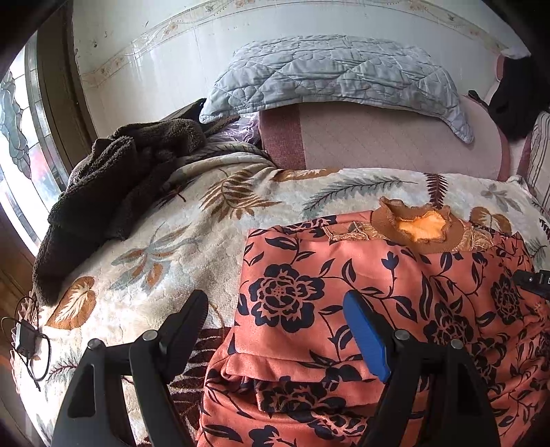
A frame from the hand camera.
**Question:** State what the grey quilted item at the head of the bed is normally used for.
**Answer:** It looks like a pillow, which is normally used to support the head while resting.

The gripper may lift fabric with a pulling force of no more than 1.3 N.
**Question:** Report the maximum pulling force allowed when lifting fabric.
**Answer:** The maximum pulling force allowed is 1.3 N.

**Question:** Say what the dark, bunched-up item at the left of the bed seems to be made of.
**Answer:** It seems to be made of a soft, fleecy fabric.

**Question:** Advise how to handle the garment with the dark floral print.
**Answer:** Pinch gently and avoid snagging the fabric.

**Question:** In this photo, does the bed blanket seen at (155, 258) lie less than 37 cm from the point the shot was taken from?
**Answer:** yep

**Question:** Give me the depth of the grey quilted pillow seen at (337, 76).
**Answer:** The grey quilted pillow seen at (337, 76) sits about 28.9 cm away.

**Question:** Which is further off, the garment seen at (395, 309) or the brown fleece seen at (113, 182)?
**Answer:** Looks like the brown fleece.

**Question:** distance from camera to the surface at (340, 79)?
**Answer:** It's roughly 29.3 cm from the lens.

